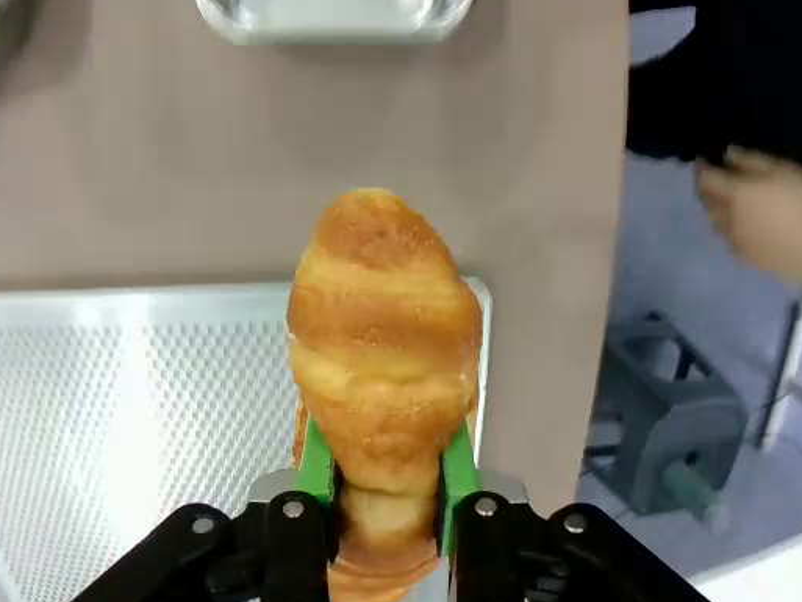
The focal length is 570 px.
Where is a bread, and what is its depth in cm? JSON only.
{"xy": [385, 313], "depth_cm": 11.1}
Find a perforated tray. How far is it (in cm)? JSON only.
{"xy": [78, 415], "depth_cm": 32.4}
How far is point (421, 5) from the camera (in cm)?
27.4
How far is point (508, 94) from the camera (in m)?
0.299
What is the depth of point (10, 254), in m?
0.292
